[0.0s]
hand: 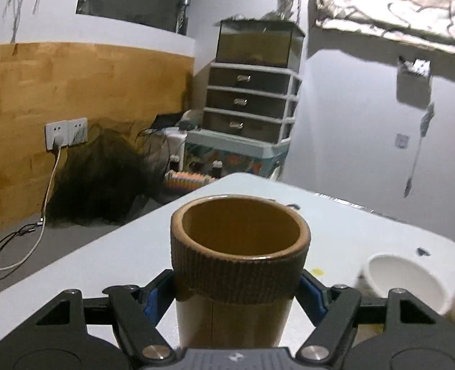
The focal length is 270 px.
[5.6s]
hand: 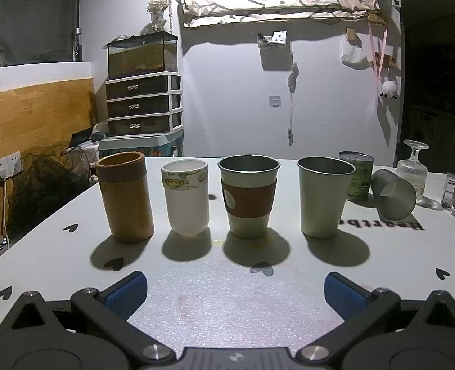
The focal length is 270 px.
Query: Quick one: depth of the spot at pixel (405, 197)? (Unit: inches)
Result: 15.6 inches
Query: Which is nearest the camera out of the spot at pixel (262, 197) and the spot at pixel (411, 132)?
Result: The spot at pixel (262, 197)
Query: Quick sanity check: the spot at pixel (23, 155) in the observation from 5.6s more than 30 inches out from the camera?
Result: Yep
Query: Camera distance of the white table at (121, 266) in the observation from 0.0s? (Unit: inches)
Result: 10.8 inches
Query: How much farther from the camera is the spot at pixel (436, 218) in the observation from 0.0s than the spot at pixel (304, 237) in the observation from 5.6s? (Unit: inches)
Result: 20.6 inches
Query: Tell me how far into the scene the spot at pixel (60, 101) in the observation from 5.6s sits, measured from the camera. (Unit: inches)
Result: 44.5 inches
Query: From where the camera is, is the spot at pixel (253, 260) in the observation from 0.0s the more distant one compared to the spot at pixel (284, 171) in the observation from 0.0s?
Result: Nope
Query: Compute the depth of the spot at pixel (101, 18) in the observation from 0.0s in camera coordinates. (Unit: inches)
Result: 30.7 inches
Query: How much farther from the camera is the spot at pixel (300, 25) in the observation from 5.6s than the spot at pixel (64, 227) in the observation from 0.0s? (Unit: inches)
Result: 16.7 inches
